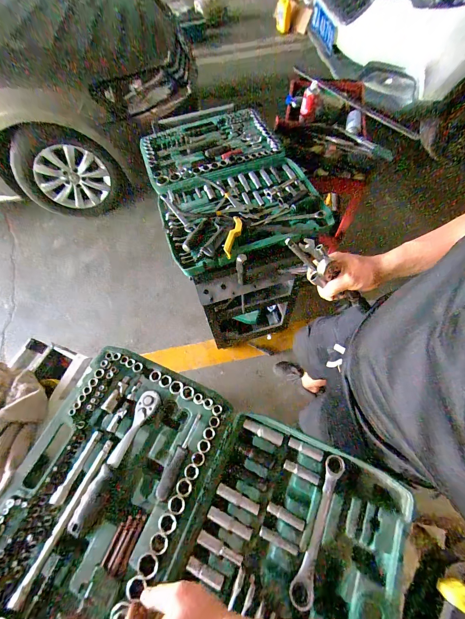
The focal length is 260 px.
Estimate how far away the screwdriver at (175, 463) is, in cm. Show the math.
Edge pixels: (196, 415), (161, 502)
Physical size parallel to the image plane ≈ 17.3 cm
Size in pixels = √((196 - 161)² + (502 - 415)²) = 94 px
Depth = focal length × physical size / size in pixels = 260 × 17.3 / 94 = 47.9 cm
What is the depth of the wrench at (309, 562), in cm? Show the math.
Edge pixels: (334, 455), (298, 609)
Physical size parallel to the image plane ≈ 26.2 cm
Size in pixels = √((334 - 298)² + (609 - 455)²) = 158 px
Depth = focal length × physical size / size in pixels = 260 × 26.2 / 158 = 43.1 cm
